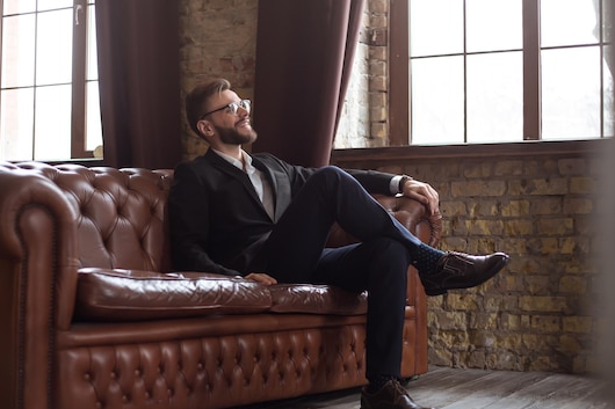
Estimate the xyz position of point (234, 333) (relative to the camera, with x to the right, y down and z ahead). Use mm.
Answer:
(-234, 416, 2940)

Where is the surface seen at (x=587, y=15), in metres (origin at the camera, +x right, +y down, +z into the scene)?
(1.30, -0.88, 4.23)

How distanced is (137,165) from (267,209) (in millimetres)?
1430

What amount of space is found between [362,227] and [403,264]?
0.19 m

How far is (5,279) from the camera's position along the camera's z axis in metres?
2.38

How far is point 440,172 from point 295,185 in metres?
0.89

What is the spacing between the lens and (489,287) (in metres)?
4.26

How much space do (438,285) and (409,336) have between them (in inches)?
24.6

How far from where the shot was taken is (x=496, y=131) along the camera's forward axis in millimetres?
4393

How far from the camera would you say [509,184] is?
418cm

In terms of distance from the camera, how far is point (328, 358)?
329 centimetres

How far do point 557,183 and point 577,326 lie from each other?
64 centimetres

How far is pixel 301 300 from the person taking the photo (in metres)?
3.13

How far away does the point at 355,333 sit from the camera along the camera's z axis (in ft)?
11.2

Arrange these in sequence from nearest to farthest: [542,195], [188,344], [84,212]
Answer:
[188,344] → [84,212] → [542,195]

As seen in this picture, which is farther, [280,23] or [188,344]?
[280,23]

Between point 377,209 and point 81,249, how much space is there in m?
1.05

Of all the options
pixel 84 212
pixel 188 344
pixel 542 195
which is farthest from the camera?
pixel 542 195

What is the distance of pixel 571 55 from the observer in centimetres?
426

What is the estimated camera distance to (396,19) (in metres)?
4.65

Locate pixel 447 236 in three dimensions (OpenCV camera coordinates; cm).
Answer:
(66, 15, 433)

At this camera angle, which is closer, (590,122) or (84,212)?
(84,212)

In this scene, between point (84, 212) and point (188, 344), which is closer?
point (188, 344)
